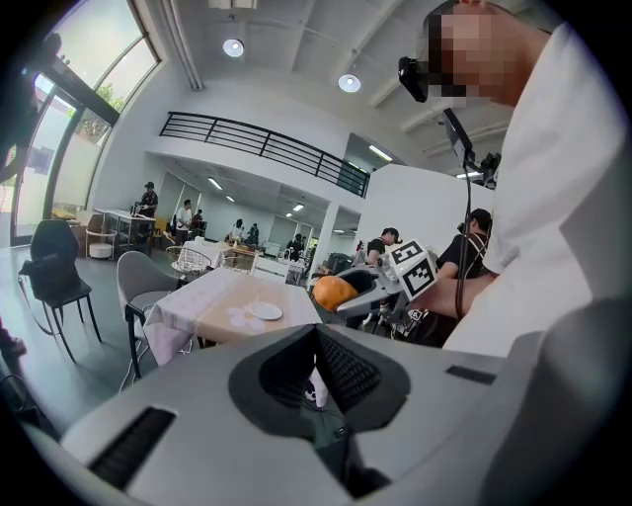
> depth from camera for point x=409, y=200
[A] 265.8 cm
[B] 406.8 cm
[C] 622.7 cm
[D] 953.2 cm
A
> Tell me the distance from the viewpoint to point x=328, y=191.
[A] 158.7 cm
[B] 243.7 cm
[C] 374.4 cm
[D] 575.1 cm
C
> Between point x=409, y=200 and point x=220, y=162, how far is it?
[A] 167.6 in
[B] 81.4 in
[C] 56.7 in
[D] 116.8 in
A
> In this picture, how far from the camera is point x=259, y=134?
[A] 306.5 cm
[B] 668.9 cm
A
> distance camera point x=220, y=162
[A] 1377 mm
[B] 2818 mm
B
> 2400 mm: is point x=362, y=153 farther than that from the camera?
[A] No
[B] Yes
B
